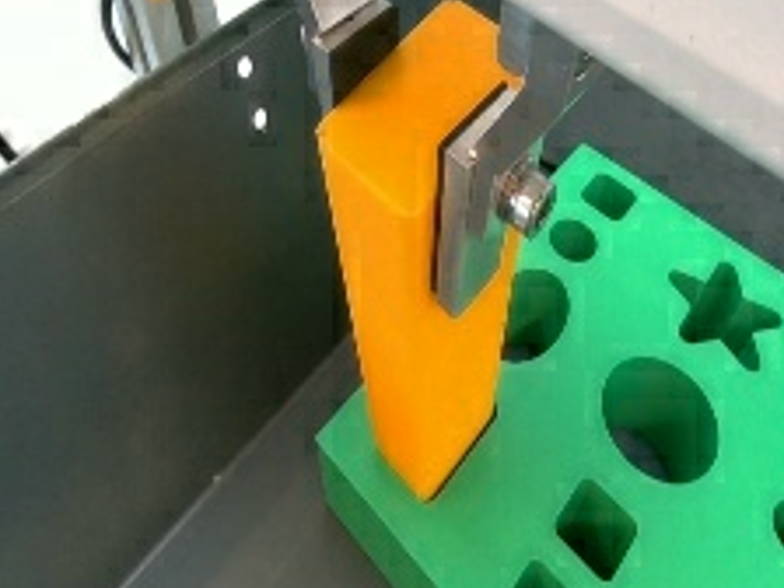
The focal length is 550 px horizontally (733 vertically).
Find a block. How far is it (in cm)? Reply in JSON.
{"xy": [432, 376], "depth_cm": 16.9}
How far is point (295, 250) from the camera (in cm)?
29.9
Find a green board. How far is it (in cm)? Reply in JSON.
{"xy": [635, 554], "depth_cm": 22.9}
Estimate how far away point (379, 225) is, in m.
0.125
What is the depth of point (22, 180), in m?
0.196
